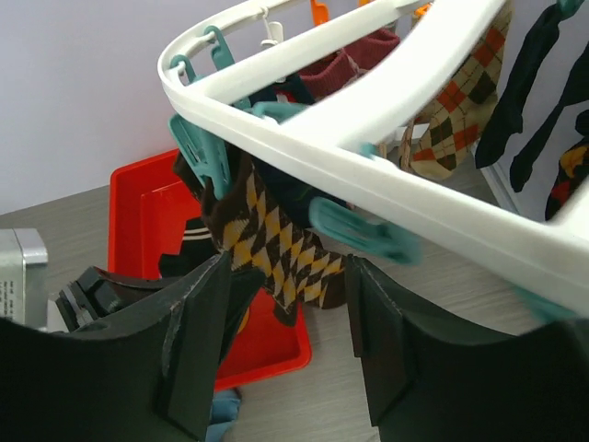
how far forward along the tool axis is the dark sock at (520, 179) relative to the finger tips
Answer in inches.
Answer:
10.4 inches
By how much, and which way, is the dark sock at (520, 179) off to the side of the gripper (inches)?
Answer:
11.7 inches right
